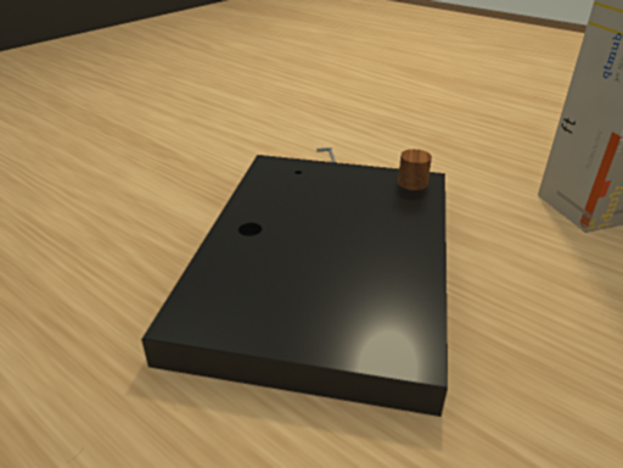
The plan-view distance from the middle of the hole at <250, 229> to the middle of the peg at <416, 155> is 12.4 centimeters.
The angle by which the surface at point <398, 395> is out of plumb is 0 degrees.
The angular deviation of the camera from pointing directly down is 55 degrees.
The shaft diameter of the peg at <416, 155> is 2.1 centimeters.
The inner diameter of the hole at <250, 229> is 1.5 centimeters.
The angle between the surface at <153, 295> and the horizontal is 0 degrees.
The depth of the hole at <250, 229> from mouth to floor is 0.8 centimeters.
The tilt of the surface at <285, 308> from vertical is 90 degrees.
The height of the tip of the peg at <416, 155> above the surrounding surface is 2.1 centimeters.
